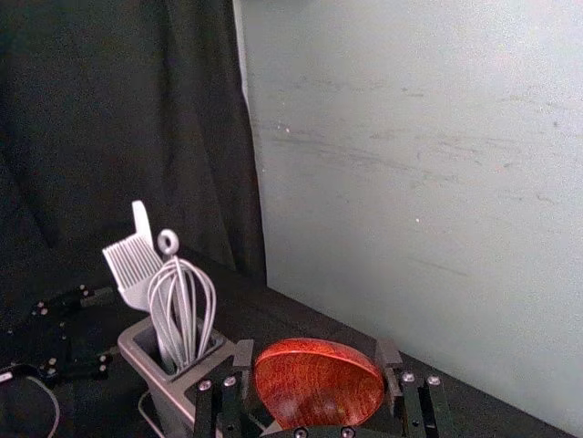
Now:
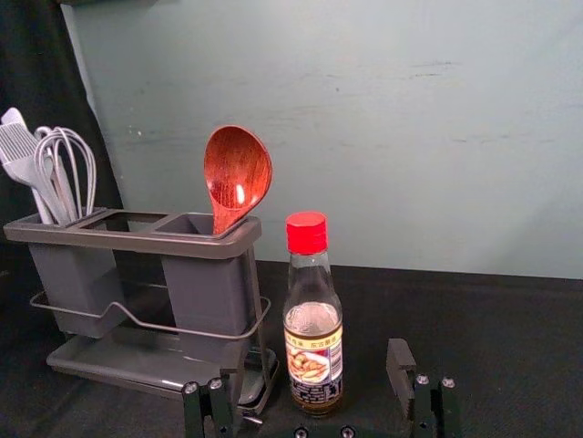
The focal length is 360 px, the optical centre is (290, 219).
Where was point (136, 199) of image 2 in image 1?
[273, 198]
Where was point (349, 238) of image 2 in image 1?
[513, 308]
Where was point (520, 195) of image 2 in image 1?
out of view
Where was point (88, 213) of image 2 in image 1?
[200, 354]
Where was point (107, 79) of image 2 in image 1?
[264, 68]
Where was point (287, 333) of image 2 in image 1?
out of view
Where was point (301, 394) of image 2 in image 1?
out of view
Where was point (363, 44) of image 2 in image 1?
out of view
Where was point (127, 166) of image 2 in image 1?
[270, 161]
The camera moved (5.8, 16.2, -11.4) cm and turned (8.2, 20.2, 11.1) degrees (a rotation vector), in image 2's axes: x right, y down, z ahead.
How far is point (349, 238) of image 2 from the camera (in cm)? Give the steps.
Same point in image 1: (513, 308)
Lens distortion: small
Without the rotation = (513, 308) rotated by (-8.2, -20.2, -11.1) degrees = (384, 319)
Shift in y = 319 − 238 = 81 px
Pixels from centre = 319 − 219 = 100 px
Depth = (focal length × move down − pixels from centre × move ahead) / shift = (360 × 16.2 − 100 × (-11.4)) / 81 = (5832 − (-1140)) / 81 = 6972 / 81 = 86.1 cm
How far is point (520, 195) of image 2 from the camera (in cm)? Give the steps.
Same point in image 1: out of view, so can't triangulate
Depth by eye ≈ 72.7 cm
